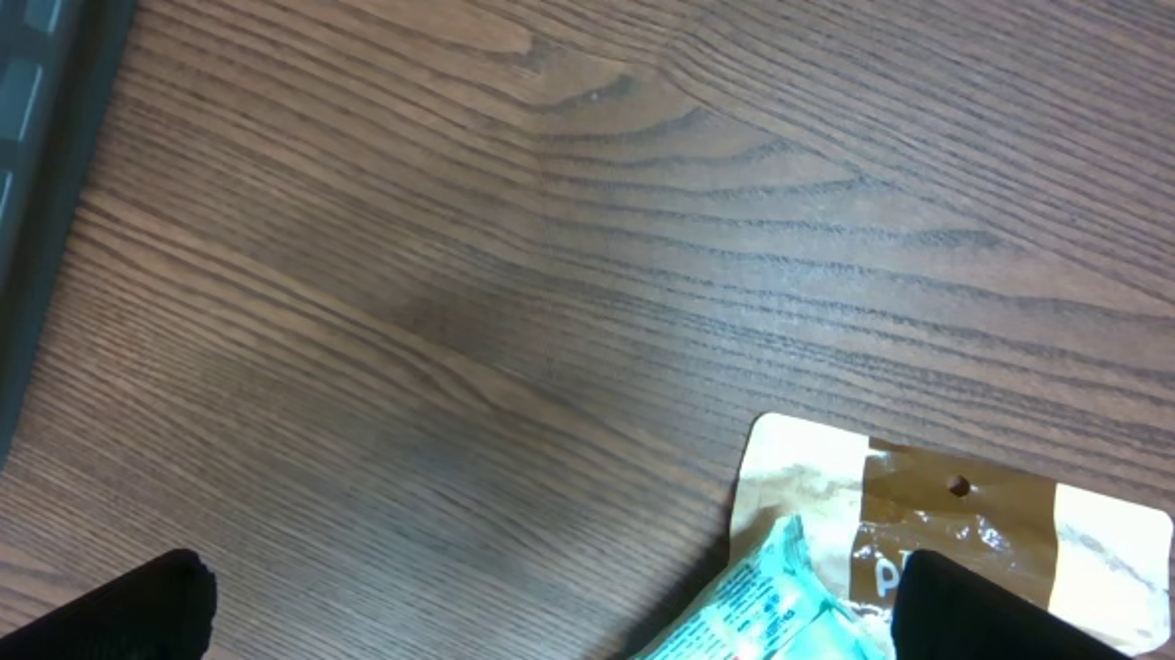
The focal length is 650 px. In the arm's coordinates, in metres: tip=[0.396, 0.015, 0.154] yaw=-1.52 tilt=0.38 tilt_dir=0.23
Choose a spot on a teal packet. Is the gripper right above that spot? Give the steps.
Teal packet: pixel (764, 653)
Where the gripper would land: (568, 411)
Error right in the picture ~ 0.070 m
Error up in the picture ~ -0.078 m
Picture right, in the arm's axes = (cos(yaw), sin(yaw)) = (cos(-1.52), sin(-1.52)) = (0.051, -0.999)
Picture up, in the arm's axes = (-sin(yaw), cos(yaw)) = (0.999, 0.051)
Move = error right * picture right + error up * picture up = 0.070 * (0.051, -0.999) + (-0.078) * (0.999, 0.051) = (-0.074, -0.074) m
Goal = tip + move = (0.396, 0.015) + (-0.074, -0.074) = (0.322, -0.059) m
Length of the move = sqrt((-0.074)**2 + (-0.074)**2) = 0.105 m
Lined up (within 0.02 m)? 0.105 >= 0.02, so no
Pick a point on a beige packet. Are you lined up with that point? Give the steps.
Beige packet: pixel (1064, 543)
Where the gripper would land: (568, 411)
Error right in the picture ~ 0.186 m
Error up in the picture ~ -0.045 m
Picture right, in the arm's axes = (cos(yaw), sin(yaw)) = (cos(-1.52), sin(-1.52)) = (0.051, -0.999)
Picture up, in the arm's axes = (-sin(yaw), cos(yaw)) = (0.999, 0.051)
Move = error right * picture right + error up * picture up = 0.186 * (0.051, -0.999) + (-0.045) * (0.999, 0.051) = (-0.035, -0.188) m
Goal = tip + move = (0.396, 0.015) + (-0.035, -0.188) = (0.361, -0.173) m
Length of the move = sqrt((-0.035)**2 + (-0.188)**2) = 0.191 m
Lined up (within 0.02 m)? 0.191 >= 0.02, so no
